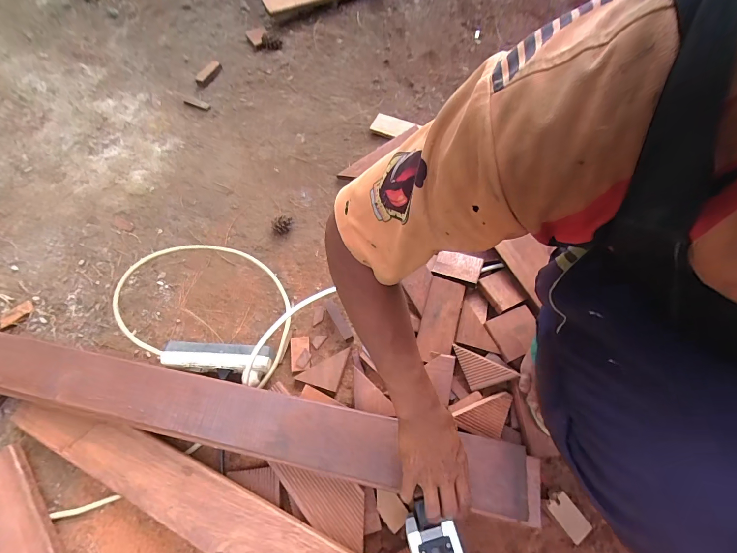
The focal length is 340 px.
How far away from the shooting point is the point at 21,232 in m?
0.81

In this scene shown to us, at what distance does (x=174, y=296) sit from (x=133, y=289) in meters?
0.09

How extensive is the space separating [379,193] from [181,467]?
540mm

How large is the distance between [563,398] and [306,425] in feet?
1.17

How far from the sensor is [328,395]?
1.965ft

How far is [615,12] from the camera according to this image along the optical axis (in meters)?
0.16

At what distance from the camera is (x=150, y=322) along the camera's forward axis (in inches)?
27.44

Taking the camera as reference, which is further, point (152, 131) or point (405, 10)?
point (405, 10)

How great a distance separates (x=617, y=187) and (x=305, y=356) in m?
0.56

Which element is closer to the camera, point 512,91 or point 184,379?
point 512,91

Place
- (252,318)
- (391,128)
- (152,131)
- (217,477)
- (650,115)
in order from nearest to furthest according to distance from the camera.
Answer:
(650,115) → (217,477) → (252,318) → (391,128) → (152,131)

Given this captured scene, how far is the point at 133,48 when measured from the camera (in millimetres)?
1095

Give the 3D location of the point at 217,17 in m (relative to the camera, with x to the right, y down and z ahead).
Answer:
(-0.526, -0.896, 1.170)

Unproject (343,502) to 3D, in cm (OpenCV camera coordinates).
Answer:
(-3.7, 33.5, 49.9)

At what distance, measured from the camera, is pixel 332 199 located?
80.4cm

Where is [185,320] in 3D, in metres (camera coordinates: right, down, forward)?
(-0.372, 0.088, 0.683)

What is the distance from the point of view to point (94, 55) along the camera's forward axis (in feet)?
3.59

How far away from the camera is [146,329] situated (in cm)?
69.2

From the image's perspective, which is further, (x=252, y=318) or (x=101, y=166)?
(x=101, y=166)

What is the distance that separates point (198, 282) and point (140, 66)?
0.82 metres

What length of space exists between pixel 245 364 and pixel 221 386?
52 millimetres

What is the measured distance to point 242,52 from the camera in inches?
41.75

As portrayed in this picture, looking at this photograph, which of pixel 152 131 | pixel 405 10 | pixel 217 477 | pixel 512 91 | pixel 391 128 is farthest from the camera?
pixel 405 10
